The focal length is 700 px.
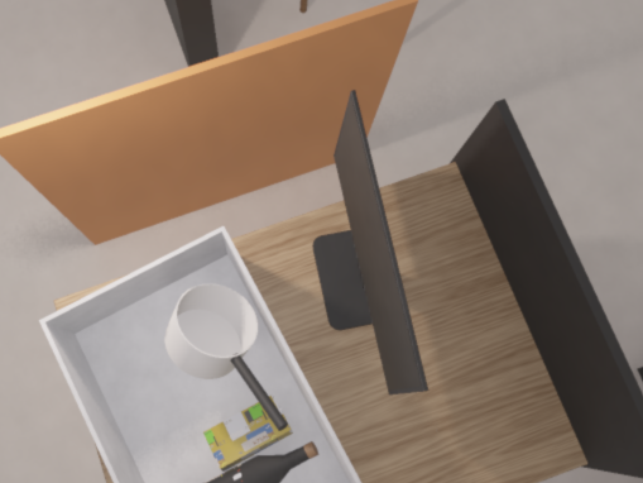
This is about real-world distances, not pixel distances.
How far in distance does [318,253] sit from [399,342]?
15.83 inches

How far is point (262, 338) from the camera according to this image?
154.4 centimetres

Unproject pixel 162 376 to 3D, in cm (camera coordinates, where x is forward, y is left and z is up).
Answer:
(150.7, 34.9, -29.6)

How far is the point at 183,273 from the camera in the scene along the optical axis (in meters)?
1.53

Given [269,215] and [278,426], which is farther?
[269,215]

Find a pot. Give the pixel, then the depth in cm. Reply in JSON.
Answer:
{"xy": [219, 334], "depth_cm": 145.4}

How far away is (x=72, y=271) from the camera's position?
2.39m

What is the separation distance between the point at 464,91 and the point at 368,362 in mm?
1446

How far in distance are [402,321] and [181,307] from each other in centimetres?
47.9

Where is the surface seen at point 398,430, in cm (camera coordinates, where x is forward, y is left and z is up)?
(152.5, -16.5, -40.8)

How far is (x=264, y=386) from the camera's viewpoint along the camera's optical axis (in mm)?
1520

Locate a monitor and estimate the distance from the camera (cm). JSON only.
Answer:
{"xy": [373, 263], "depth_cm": 135.0}

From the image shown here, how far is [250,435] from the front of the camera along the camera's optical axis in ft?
4.75

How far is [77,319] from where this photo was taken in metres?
1.41

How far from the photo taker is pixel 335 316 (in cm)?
156.1

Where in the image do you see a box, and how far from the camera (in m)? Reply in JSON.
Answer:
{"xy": [244, 435], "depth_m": 1.447}

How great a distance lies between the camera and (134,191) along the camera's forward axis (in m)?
2.07

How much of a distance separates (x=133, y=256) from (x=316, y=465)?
121.6 centimetres
